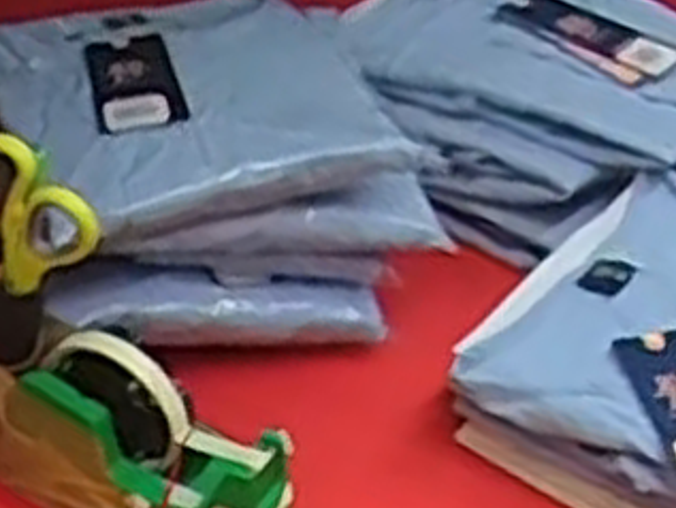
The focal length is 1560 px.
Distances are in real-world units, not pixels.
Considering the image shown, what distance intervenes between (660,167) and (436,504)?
27.4cm

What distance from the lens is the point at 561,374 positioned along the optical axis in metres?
0.847

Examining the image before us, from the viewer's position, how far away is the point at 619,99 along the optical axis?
1.012 m

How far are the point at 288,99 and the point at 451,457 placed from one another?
8.89 inches

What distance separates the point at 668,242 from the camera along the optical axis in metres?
0.922

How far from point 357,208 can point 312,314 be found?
0.229ft

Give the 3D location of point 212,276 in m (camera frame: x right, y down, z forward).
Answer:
(-0.072, 0.013, 0.888)

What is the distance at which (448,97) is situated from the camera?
1024mm

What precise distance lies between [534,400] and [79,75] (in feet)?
1.059

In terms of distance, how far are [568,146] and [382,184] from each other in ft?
0.553

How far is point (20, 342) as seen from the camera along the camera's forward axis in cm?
80.3

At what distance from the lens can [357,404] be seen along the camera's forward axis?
89.1 cm

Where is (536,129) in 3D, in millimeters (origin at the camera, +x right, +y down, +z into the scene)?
(123, -77, 1006)

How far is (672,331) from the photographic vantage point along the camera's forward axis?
0.859 m

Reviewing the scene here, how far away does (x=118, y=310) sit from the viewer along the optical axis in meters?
0.845

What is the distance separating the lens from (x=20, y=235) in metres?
0.740

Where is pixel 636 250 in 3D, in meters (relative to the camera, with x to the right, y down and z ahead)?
(0.169, -0.001, 0.914)

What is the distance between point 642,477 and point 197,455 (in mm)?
225
